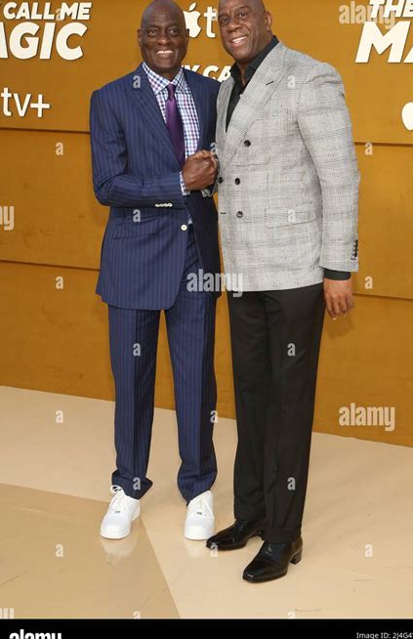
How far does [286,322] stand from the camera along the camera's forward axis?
2.64 meters

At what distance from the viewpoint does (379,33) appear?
11.5 ft

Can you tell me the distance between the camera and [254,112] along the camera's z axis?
258cm

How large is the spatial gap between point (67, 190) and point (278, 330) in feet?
6.12

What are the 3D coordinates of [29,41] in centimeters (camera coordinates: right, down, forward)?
(-75, -118, 421)

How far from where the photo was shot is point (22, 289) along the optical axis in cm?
446

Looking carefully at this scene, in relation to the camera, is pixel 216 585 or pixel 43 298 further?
pixel 43 298

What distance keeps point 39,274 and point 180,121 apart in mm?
1718

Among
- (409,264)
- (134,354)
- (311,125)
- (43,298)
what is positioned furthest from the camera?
(43,298)

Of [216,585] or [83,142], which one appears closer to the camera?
[216,585]

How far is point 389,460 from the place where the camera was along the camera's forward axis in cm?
364

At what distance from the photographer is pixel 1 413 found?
4.17m

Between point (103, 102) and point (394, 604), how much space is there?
1.59m

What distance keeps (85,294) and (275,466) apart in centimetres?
180

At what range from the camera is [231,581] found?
107 inches

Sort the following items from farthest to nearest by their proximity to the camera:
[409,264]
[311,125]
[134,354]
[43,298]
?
[43,298]
[409,264]
[134,354]
[311,125]

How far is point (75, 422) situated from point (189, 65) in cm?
151

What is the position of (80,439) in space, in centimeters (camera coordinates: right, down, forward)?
(-49, 46, 386)

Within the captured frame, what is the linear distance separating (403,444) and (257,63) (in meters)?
1.78

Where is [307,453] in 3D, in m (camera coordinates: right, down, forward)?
(0.28, 0.37, 2.77)

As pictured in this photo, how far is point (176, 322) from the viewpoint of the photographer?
9.80 feet

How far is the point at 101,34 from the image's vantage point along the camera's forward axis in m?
4.05
